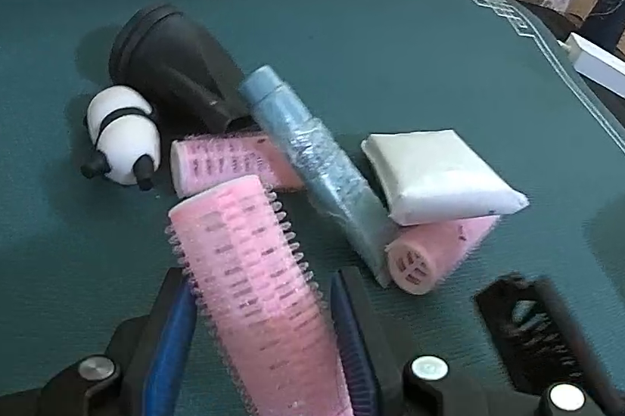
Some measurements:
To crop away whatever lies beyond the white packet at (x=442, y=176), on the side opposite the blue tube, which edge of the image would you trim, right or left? Right.
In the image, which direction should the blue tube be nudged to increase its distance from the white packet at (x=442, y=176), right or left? Left.
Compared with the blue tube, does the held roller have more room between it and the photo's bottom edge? No.
